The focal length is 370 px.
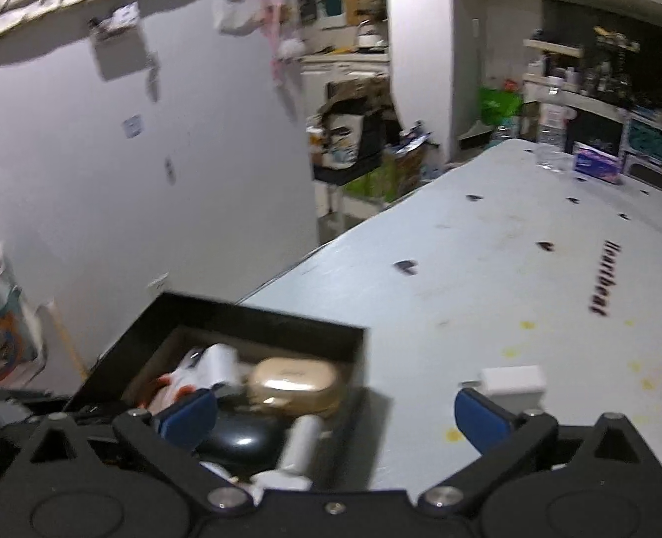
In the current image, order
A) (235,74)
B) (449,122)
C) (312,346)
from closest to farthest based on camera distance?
(312,346) < (235,74) < (449,122)

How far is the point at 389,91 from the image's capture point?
153.9cm

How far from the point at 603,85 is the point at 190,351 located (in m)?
2.06

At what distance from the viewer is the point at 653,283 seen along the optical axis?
38.3cm

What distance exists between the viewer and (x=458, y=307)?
1.238 feet

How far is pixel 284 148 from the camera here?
51.08 inches

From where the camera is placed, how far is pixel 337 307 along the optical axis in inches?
15.35

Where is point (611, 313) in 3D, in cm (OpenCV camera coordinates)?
(33.4, 4.6, 34.6)

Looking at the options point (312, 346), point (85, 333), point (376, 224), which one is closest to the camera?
point (312, 346)

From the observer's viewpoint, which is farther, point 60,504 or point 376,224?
point 376,224

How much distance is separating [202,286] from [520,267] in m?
1.07

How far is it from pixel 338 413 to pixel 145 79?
3.335 feet

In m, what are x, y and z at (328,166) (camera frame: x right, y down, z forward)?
(-0.011, -0.424, 1.487)

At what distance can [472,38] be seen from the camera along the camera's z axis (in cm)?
178.2

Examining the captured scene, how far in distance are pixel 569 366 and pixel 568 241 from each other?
10.34 inches

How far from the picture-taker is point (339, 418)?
0.21m

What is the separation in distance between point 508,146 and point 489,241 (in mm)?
543

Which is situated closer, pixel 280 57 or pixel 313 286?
pixel 313 286

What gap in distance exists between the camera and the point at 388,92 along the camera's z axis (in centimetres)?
154.0

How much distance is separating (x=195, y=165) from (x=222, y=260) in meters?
0.36

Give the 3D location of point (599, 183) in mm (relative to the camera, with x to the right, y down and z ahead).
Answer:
(619, -213, 676)

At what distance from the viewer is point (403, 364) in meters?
0.32

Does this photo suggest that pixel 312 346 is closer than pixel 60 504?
No
